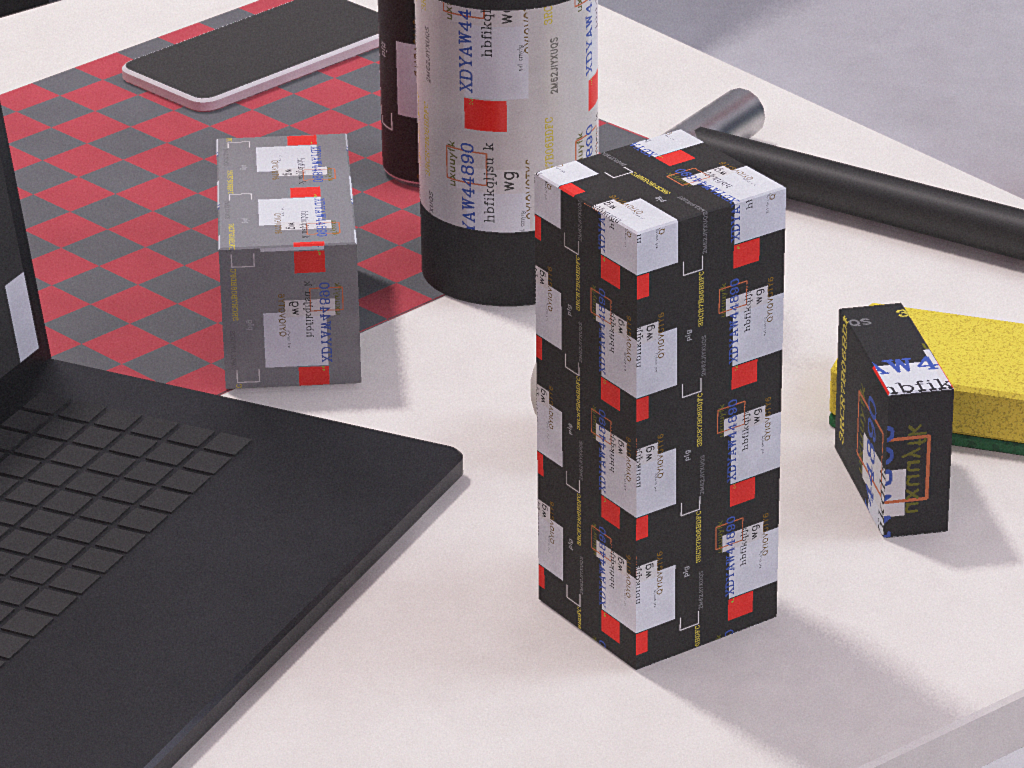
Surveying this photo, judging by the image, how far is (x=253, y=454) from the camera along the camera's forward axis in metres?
1.78

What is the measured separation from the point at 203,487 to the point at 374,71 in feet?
1.62

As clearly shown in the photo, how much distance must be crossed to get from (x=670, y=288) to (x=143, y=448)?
322mm

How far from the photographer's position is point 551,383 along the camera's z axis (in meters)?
1.63

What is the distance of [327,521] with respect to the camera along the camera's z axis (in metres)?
1.73

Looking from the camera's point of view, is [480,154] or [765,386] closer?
[765,386]

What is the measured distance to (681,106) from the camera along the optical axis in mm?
2149

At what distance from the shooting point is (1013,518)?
1.75m

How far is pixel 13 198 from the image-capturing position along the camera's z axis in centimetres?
183.0

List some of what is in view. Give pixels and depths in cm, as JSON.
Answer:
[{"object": "hammer", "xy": [855, 183], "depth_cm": 200.4}]

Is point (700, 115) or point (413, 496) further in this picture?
point (700, 115)

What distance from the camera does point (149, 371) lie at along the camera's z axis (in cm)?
187.9

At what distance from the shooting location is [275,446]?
70.34 inches

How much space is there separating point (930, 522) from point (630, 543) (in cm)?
18.0

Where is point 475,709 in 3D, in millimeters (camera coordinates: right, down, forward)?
(-15, 132, 1614)

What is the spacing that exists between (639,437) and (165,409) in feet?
1.02

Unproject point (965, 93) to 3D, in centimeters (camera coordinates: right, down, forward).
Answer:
(42.9, -27.5, 375.6)

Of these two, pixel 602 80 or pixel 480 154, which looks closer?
pixel 480 154
